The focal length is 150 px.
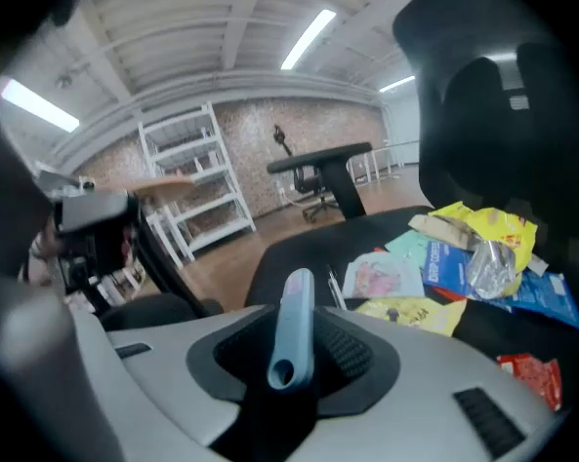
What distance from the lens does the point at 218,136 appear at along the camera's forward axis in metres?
1.54

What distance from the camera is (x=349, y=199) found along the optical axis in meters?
0.32

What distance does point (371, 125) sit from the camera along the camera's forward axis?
3.27 m

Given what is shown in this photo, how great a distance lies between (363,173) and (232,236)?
9.861ft

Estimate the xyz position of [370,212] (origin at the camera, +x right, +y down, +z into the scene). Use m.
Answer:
(0.834, -0.187, 1.388)

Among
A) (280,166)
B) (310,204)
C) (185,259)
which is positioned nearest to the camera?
(280,166)

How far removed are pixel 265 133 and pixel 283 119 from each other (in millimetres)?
487

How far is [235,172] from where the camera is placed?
2225 millimetres

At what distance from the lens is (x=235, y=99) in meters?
1.94

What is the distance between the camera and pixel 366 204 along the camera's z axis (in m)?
1.65

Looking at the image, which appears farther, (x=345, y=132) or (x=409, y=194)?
(x=345, y=132)

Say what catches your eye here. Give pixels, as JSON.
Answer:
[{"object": "light-blue plastic handle", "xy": [290, 334]}]

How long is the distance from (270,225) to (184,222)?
1357 mm

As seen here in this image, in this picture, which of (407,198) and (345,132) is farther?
(345,132)

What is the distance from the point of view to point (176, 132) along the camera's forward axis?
149.8 centimetres

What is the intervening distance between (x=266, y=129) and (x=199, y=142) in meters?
1.27

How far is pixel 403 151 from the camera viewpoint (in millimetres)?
3157

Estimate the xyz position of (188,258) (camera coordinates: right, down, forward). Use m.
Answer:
(-1.348, 0.371, 1.753)
